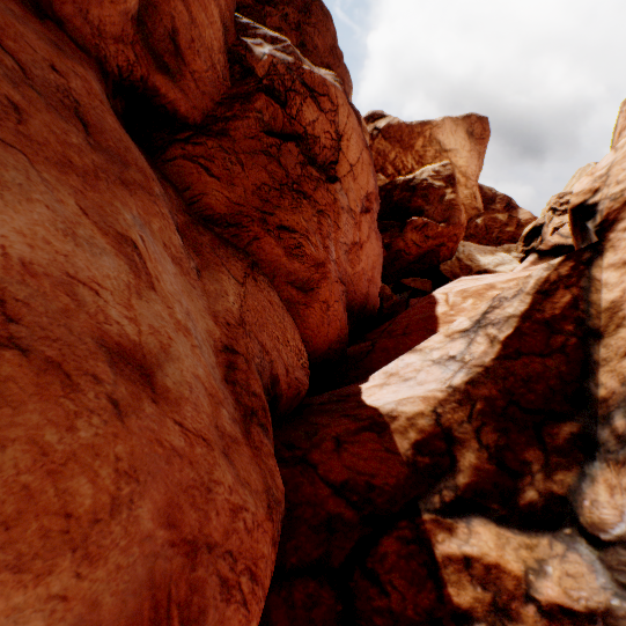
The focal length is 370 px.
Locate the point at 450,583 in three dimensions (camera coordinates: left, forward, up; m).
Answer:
(-2.71, 7.57, -5.37)

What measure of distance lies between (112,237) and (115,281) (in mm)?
885

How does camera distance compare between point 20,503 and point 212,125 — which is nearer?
point 20,503

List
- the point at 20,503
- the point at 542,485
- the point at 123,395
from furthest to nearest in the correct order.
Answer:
1. the point at 542,485
2. the point at 123,395
3. the point at 20,503

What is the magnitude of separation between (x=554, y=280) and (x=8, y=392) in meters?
11.7

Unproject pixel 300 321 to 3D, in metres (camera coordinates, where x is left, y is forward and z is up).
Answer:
(0.47, 12.72, -0.27)

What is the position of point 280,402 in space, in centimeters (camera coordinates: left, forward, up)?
(88, 976, -234)

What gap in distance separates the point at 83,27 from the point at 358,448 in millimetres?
13792

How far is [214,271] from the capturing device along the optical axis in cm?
933

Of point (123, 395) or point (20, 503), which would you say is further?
point (123, 395)

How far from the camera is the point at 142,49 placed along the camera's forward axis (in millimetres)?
12164

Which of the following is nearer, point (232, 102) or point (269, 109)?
point (232, 102)

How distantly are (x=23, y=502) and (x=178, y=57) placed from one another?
1567cm

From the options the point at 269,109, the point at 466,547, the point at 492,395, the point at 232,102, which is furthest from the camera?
the point at 269,109

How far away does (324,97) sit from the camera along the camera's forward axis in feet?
62.7

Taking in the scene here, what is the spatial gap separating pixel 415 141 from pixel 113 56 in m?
45.6

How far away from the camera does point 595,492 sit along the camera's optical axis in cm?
812

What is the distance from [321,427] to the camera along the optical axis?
9210 millimetres

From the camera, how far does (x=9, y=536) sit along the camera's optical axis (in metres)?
2.89

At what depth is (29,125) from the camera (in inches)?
230

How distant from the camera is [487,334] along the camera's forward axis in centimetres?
1012

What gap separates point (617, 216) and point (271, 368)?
962cm

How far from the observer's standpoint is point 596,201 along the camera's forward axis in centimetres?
1069
